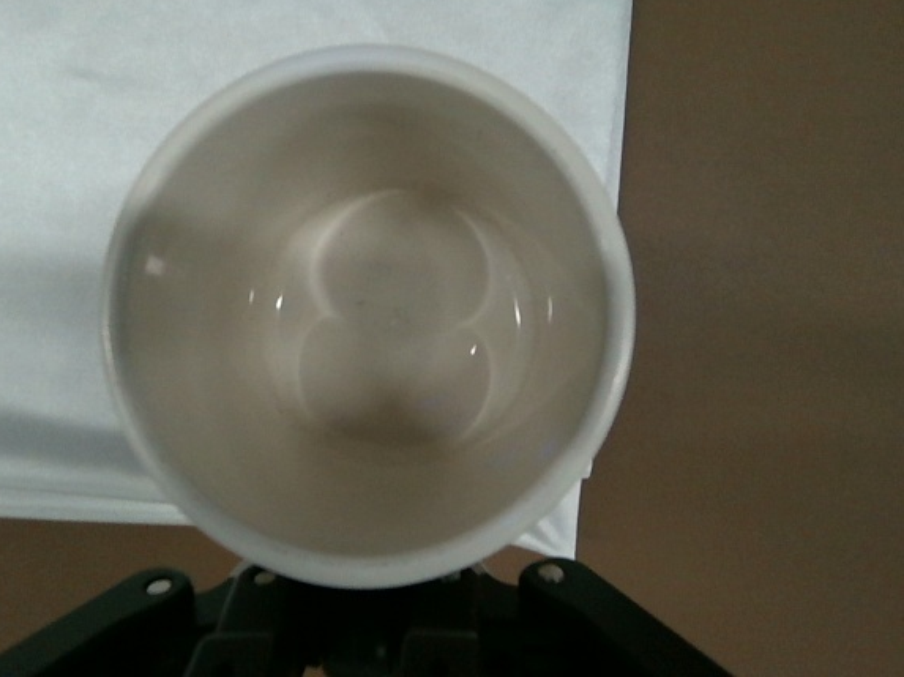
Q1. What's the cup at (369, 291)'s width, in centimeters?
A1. 9.7 centimeters

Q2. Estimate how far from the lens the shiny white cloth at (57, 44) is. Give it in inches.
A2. Close to 11.3 inches.

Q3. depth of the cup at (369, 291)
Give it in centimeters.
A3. Close to 19.3 centimeters.

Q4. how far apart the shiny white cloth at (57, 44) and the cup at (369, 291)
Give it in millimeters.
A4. I get 215 millimeters.

